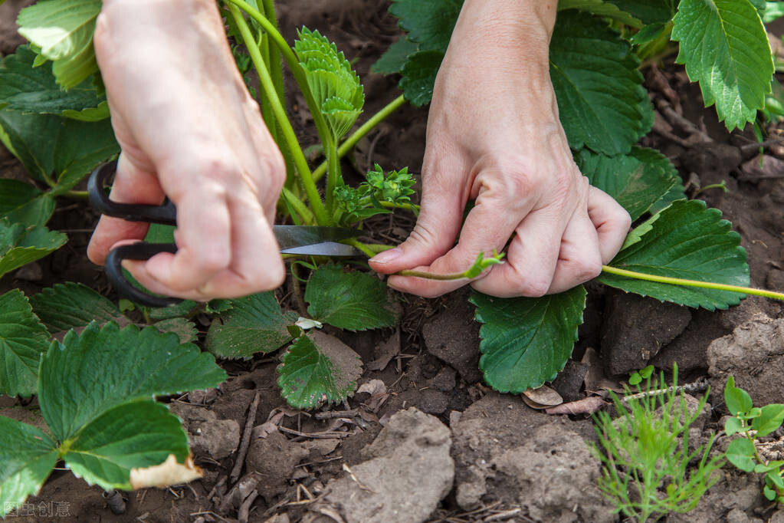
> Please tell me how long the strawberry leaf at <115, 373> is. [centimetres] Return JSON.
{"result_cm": 10.3}
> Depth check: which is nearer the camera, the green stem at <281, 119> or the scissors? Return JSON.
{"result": "scissors"}
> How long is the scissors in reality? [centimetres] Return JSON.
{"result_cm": 14.9}
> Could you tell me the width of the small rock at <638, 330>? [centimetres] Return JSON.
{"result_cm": 4.8}
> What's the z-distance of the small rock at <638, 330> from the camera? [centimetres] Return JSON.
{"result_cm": 59.9}
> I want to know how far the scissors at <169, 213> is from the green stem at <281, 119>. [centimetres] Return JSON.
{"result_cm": 11.5}
